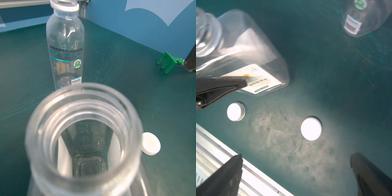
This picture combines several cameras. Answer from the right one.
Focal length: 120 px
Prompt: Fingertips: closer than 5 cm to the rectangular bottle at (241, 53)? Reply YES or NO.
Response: NO

